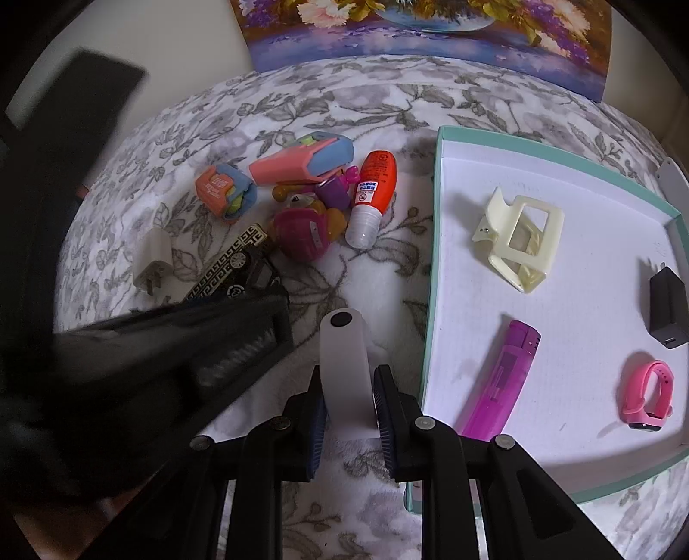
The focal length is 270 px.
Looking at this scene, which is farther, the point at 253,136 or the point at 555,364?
the point at 253,136

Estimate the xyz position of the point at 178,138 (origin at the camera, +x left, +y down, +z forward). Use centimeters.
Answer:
(27.4, -26.3, 29.5)

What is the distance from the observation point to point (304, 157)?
5.27 inches

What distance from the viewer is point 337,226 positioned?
153 millimetres

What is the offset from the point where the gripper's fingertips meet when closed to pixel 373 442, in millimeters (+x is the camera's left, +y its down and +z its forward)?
(-12, 38, 0)

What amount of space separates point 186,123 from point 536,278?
51.8 cm

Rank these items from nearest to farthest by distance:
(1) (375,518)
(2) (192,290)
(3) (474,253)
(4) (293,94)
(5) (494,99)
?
(1) (375,518) → (3) (474,253) → (2) (192,290) → (5) (494,99) → (4) (293,94)

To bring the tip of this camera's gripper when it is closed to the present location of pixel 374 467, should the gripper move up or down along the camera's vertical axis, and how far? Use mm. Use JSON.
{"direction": "down", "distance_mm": 52}

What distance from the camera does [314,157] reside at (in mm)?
134

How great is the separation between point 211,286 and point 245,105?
294 mm

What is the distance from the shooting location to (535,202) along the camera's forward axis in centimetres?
11.9

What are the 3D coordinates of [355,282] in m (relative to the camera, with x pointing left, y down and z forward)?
(-0.004, -0.012, 0.159)

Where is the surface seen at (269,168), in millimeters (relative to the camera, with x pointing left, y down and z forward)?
(53, -90, 154)

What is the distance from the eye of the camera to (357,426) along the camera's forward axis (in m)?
0.093

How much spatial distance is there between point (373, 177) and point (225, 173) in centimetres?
13.5

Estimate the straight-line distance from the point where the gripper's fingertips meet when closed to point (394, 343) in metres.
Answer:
0.031

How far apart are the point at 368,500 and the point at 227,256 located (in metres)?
0.178

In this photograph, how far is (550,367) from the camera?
117 millimetres

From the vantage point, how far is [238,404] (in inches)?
5.84

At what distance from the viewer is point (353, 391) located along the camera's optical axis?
0.311 ft

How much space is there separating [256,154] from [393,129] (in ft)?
0.443

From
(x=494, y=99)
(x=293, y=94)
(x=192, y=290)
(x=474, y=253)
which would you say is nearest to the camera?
(x=474, y=253)

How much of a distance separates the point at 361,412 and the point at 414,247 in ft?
0.347

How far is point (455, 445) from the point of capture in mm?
64

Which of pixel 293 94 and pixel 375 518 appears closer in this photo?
pixel 375 518

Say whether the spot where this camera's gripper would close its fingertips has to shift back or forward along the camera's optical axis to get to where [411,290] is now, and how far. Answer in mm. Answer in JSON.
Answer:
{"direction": "forward", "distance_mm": 21}

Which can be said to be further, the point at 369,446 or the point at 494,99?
the point at 494,99
